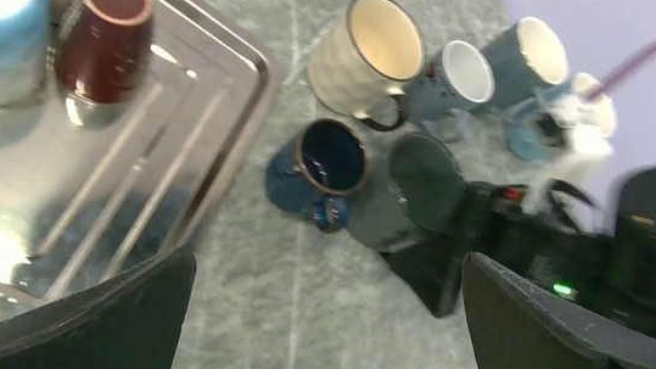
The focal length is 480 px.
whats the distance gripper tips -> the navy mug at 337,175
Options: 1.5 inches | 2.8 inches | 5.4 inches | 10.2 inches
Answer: 10.2 inches
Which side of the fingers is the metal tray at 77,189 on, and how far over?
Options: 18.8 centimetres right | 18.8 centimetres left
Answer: 18.8 centimetres left
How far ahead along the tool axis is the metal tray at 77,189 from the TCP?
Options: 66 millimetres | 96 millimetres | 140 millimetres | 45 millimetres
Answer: 140 millimetres
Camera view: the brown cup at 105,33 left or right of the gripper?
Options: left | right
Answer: left
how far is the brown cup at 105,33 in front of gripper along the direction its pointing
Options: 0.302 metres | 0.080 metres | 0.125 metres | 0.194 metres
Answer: 0.194 metres
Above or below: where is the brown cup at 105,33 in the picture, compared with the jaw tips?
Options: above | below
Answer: above
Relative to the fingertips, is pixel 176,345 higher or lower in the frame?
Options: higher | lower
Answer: lower
